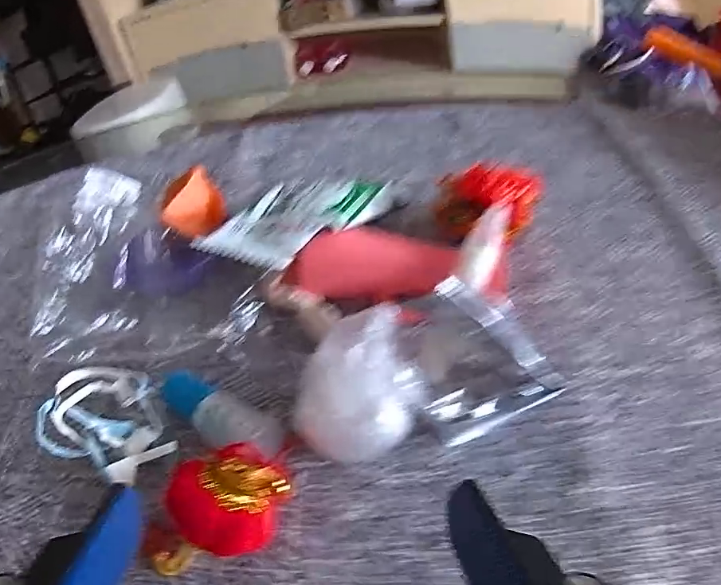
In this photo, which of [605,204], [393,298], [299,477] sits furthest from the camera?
[605,204]

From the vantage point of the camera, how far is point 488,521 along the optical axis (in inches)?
3.52

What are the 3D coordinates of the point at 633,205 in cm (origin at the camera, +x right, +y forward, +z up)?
(17.5, 27.7, 6.0)

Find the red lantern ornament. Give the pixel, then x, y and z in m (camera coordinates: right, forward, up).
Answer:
(224, 507), at (-0.040, 0.132, -0.064)

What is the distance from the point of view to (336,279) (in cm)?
21.5

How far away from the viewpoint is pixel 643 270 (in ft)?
0.76

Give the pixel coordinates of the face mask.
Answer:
[92,419]

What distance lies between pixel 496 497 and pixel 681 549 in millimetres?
74

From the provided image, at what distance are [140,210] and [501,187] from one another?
25.8 centimetres

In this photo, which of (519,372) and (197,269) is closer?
(519,372)

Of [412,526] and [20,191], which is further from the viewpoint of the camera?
[20,191]

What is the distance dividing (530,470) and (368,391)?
0.227ft

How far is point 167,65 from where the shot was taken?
139.3cm

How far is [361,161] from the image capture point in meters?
0.34

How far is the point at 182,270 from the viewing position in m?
0.23

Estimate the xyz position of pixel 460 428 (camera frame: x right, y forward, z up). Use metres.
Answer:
(0.035, 0.160, -0.045)

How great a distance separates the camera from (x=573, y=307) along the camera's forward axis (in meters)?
0.22

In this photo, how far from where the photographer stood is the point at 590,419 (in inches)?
6.76
